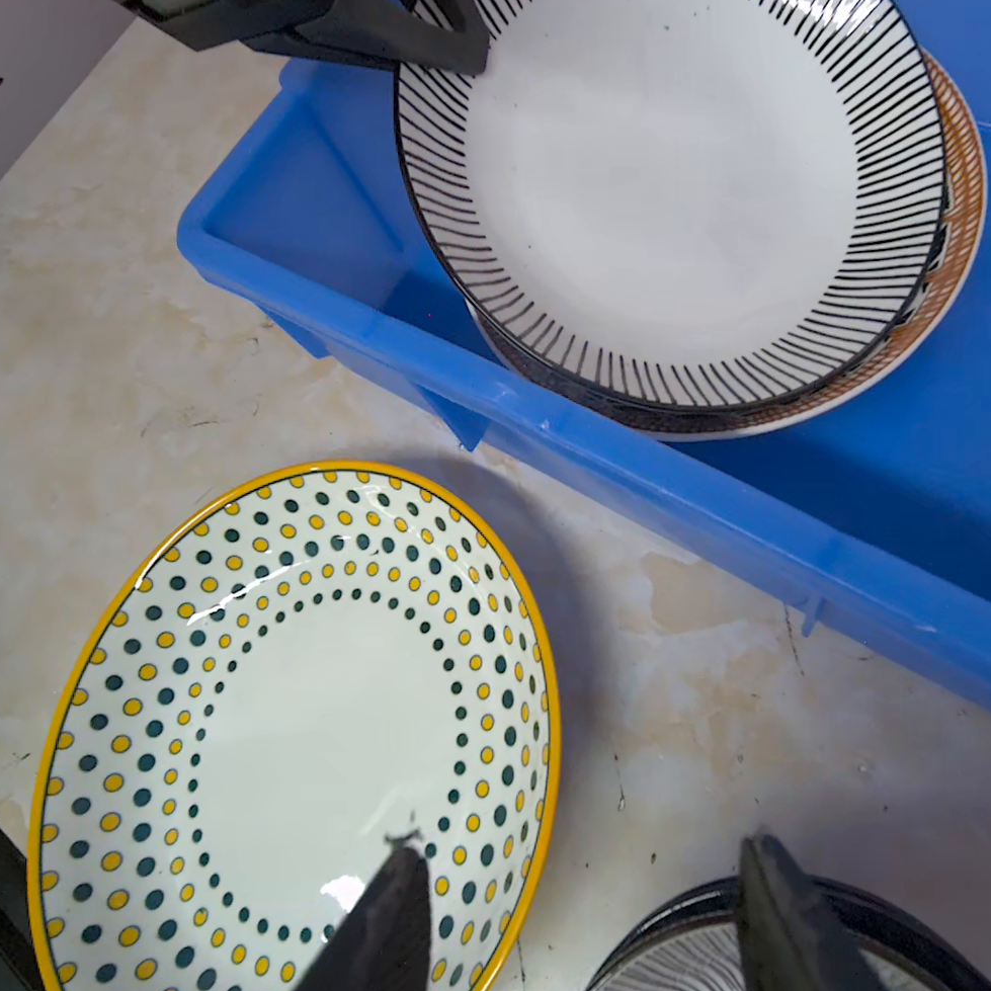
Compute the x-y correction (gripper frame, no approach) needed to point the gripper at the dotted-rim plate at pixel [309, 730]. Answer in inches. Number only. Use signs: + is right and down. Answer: [-4.2, 4.7]
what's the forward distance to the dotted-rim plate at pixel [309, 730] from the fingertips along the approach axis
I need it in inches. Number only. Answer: 5.6
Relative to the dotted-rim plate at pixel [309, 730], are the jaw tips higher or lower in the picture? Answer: lower
